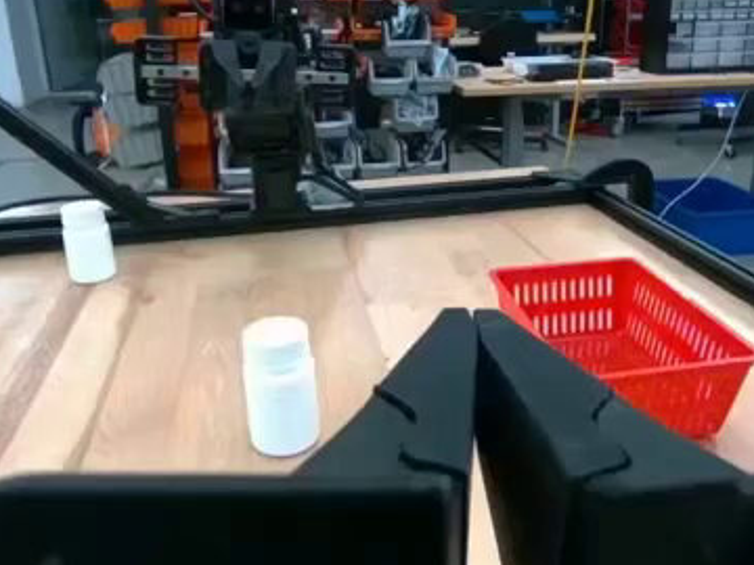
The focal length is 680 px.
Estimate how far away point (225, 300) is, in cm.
58.3
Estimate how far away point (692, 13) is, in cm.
254.9
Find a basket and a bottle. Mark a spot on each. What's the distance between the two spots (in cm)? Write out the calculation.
Basket: at (610, 317), depth: about 49.5 cm
Bottle: at (89, 245), depth: about 61.0 cm
Offset across the image: about 43.9 cm
Depth offset = 61.0 - 49.5 = 11.5 cm
Distance = sqrt(offset across the image^2 + depth offset^2) = sqrt(43.9^2 + 11.5^2) = 45.4 cm
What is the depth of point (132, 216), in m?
0.712
